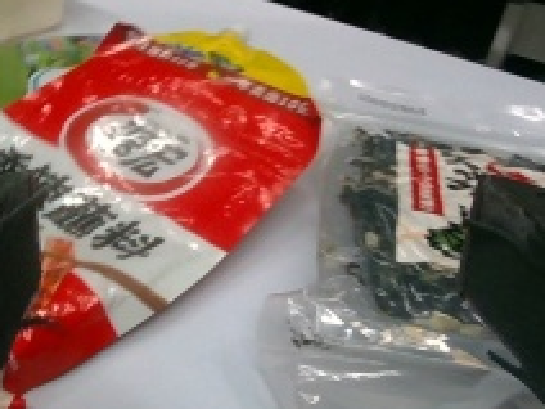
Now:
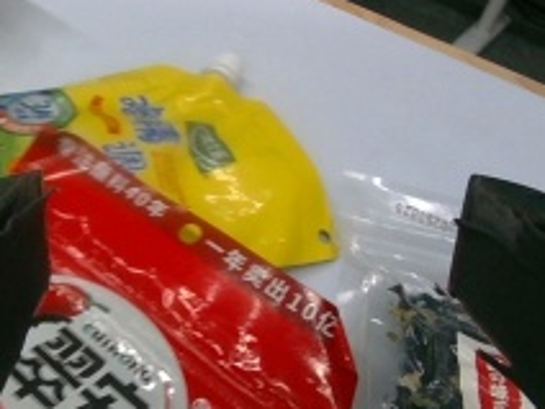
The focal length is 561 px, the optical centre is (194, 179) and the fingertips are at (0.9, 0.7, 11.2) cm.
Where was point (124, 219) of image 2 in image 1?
[171, 71]
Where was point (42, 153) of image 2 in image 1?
[115, 39]
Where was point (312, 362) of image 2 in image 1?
[296, 126]
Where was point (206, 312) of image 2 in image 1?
[226, 110]
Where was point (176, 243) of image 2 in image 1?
[205, 79]
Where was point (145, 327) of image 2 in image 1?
[184, 120]
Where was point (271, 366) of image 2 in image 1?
[269, 131]
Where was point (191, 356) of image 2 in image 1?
[215, 130]
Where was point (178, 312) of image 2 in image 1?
[207, 111]
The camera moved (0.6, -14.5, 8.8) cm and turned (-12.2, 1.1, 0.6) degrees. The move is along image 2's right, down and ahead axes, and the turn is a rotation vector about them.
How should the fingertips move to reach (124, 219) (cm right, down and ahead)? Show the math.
In image 1: (171, 71)
Lens distortion: small
With the camera's turn undone = (171, 71) rotated by (12.2, -1.1, -0.6) degrees = (156, -60)
Disparity in y = -60 − 219 = -279 px
Pixels from centre = -60 − 179 = -239 px
Depth = (focal length × move down − pixels from centre × move ahead) ÷ disparity = (561 × (-14.5) − (-239) × 8.8) ÷ (-279) = (-8134.5 − (-2103.2)) ÷ (-279) = -6031.3 ÷ (-279) = 21.6 cm
Right of the camera = (x − centre x) × depth ÷ focal length = (124 − 194) × 21.6 ÷ 561 = -2.7 cm
Down from the camera = (y − centre y) × depth ÷ focal length = (219 − 179) × 21.6 ÷ 561 = 1.5 cm
Offset = (right, down, depth) − fingertips = (-2.7, 1.5, 21.6) − (0.9, 0.7, 11.2) = (-3.6, 0.8, 10.4) cm
Would closing now pinch that exact spot? no
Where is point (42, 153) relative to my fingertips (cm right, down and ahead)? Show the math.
In image 1: (115, 39)
Lens distortion: small
With the camera's turn undone = (115, 39) rotated by (12.2, -1.1, -0.6) degrees = (95, -97)
Disparity in y = -97 − 153 = -250 px
Pixels from centre = -97 − 179 = -276 px
Depth = (focal length × move down − pixels from centre × move ahead) ÷ disparity = (561 × (-14.5) − (-276) × 8.8) ÷ (-250) = (-8134.5 − (-2428.8)) ÷ (-250) = -5705.7 ÷ (-250) = 22.8 cm
Right of the camera = (x − centre x) × depth ÷ focal length = (42 − 194) × 22.8 ÷ 561 = -6.2 cm
Down from the camera = (y − centre y) × depth ÷ focal length = (153 − 179) × 22.8 ÷ 561 = -1.1 cm
Offset = (right, down, depth) − fingertips = (-6.2, -1.1, 22.8) − (0.9, 0.7, 11.2) = (-7.1, -1.8, 11.6) cm
Would closing now pinch that exact spot? no
